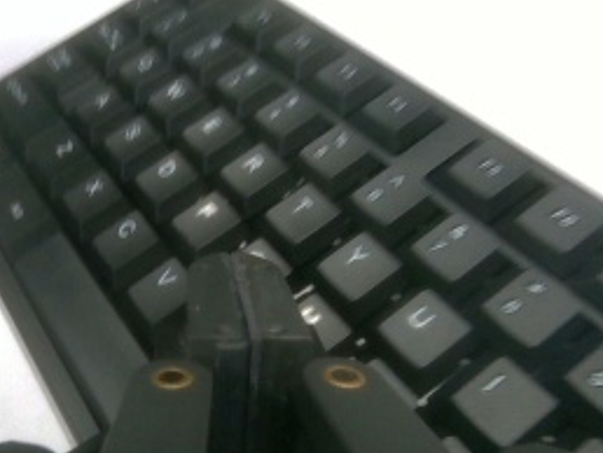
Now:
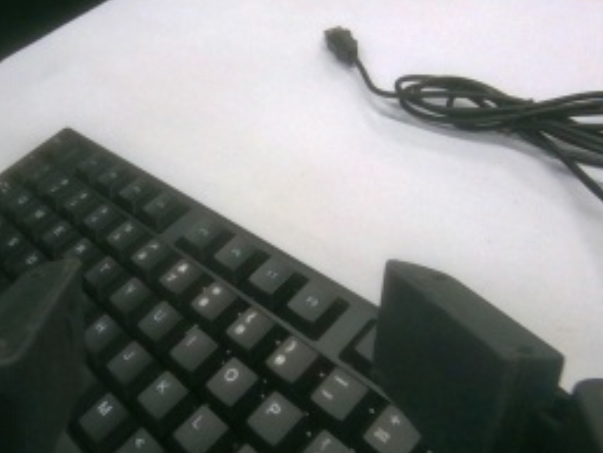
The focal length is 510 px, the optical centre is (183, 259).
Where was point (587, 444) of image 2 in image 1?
on the gripper
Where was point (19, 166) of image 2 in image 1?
[136, 8]
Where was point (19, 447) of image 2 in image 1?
on the gripper
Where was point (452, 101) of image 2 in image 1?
out of view
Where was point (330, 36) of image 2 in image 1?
out of view
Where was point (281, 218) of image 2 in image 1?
[579, 156]
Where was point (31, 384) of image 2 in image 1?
on the gripper
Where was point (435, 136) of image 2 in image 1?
out of view
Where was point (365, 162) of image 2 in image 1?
out of view
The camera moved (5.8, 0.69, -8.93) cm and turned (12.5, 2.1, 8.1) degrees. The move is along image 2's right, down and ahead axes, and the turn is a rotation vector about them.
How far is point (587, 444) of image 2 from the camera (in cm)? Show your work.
Same point in image 1: it moves with the camera, so can't triangulate
Depth by eye ≈ 5.9 cm
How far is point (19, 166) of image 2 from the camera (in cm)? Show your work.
Same point in image 1: (136, 8)
Lens distortion: small
Corrected for the turn = (136, 8) rotated by (-12.5, -2.1, -8.1) degrees = (96, 143)
Disparity in x = 96 - 19 = 77 px
Pixels from centre = 96 - 183 = -87 px
Depth = (focal length · move right - pixels from centre · move ahead) / disparity = (510 · 5.8 - (-87) · (-8.93)) / 77 = (2958 - 776.91) / 77 = 2181.09 / 77 = 28.3 cm
